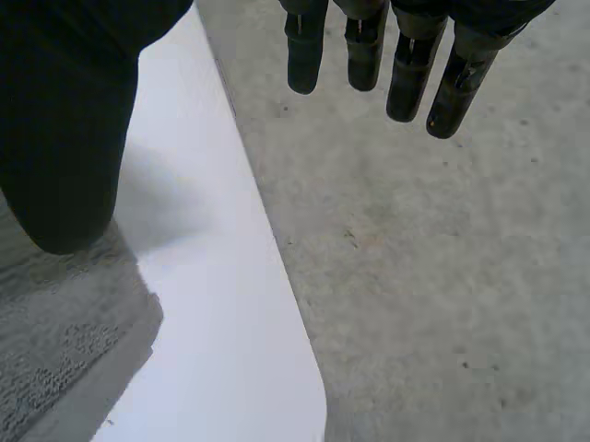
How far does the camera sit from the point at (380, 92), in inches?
19.6 in
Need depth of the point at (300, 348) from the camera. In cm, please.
50.5 cm
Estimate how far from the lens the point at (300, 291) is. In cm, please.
55.3 cm
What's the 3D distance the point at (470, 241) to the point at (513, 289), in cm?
8.8 cm
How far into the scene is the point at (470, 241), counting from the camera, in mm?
497 mm
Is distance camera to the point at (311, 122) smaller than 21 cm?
no
